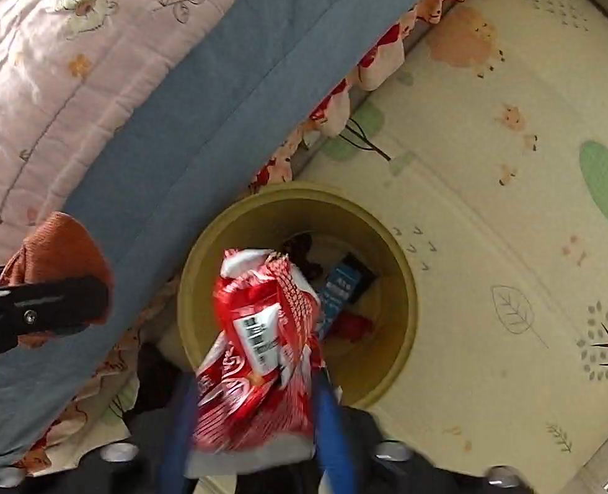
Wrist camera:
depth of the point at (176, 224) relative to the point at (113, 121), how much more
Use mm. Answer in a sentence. The depth gap between the point at (113, 121) and the farther point at (176, 224) is 191 millimetres.
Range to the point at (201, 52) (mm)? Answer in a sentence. The photo places the point at (201, 52) at a depth of 264 millimetres.
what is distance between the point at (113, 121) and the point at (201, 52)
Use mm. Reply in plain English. Straight-line distance, the point at (113, 121) to the point at (201, 52): 90 millimetres.
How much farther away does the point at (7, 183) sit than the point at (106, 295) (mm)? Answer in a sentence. Taking the point at (106, 295) as the reference, the point at (7, 183) is farther away by 77 millimetres.
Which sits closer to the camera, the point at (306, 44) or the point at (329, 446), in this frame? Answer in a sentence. From the camera's viewpoint, the closer of the point at (306, 44) and the point at (329, 446) is the point at (329, 446).
